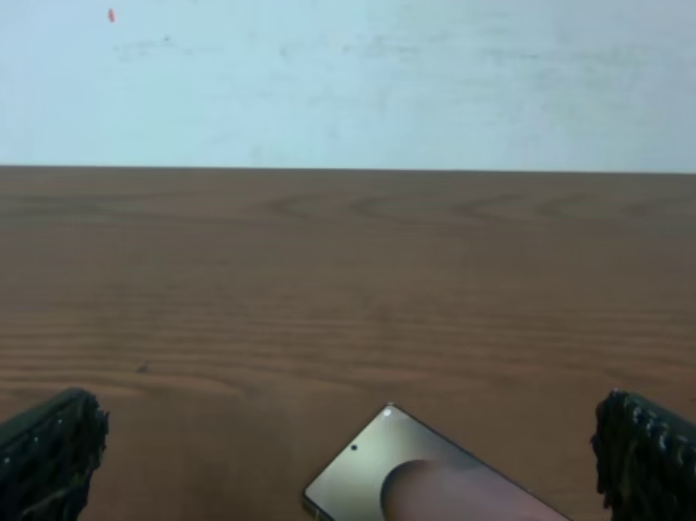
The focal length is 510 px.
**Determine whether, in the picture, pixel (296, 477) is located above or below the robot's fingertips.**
below

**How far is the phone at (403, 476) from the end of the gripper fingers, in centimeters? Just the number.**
19.2

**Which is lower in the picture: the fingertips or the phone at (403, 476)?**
the phone at (403, 476)

